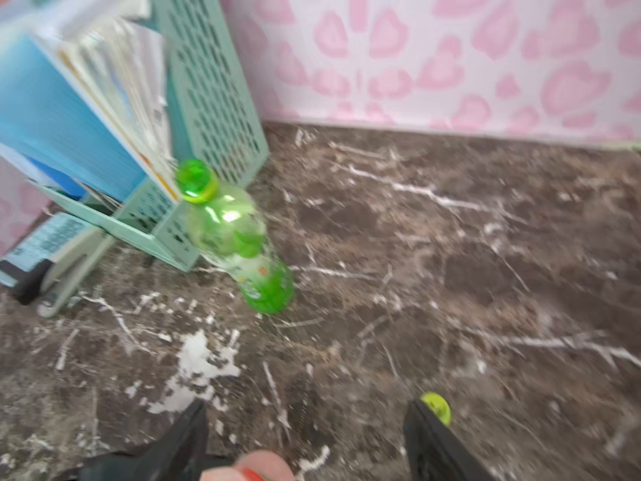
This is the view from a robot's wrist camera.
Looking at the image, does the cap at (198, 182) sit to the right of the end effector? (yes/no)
no
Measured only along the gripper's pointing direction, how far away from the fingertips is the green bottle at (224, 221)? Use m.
0.16 m
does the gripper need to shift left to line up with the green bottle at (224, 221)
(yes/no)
yes
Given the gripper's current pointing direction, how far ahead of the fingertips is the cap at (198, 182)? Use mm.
154 mm
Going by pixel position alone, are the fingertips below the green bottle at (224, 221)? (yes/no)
yes
